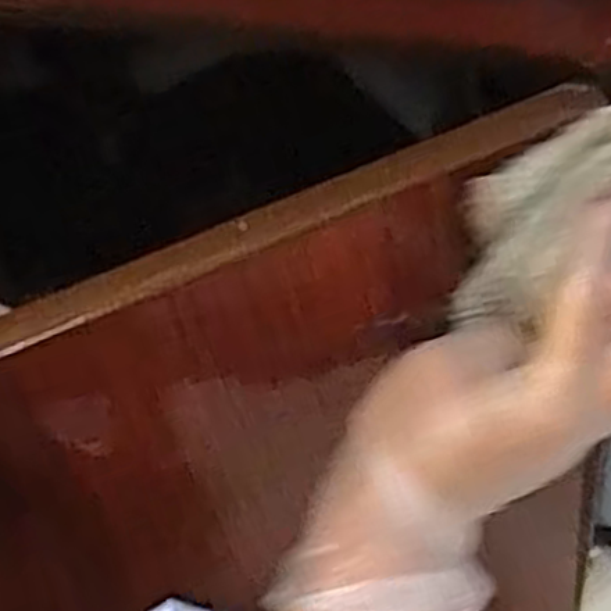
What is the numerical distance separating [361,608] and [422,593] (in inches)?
0.77

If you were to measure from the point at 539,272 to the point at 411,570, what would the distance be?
0.100m

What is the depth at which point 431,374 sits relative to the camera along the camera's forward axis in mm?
319

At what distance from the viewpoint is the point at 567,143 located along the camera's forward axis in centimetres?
31.5

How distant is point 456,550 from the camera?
0.319 metres

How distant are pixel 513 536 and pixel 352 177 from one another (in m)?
0.485

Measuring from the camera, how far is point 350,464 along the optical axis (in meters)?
0.322

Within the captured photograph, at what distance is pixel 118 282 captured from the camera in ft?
1.006

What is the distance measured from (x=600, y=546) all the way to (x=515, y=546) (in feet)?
0.389

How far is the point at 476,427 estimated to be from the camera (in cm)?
31.4

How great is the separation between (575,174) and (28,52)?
0.450m

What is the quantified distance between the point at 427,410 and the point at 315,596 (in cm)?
6.6

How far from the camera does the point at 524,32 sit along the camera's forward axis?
31.6 centimetres

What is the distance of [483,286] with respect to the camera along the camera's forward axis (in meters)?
0.333

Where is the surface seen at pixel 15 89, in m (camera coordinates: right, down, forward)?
(-0.185, -0.138, 0.684)

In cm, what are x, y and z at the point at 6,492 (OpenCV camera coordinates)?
(-9.9, 6.2, 34.5)

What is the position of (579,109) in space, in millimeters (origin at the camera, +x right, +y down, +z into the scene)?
(87, -62, 322)

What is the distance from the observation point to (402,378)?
0.323 meters
